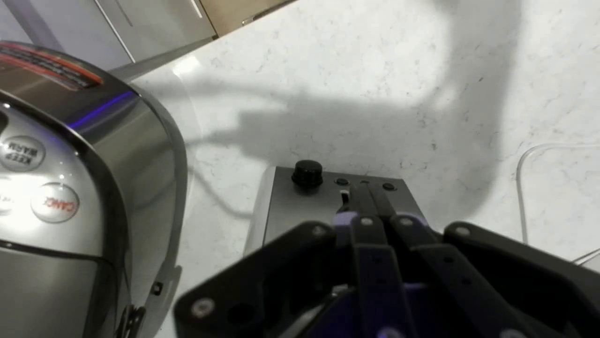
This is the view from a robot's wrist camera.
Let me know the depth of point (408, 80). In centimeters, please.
33
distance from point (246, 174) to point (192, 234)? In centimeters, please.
11
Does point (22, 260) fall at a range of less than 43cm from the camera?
yes
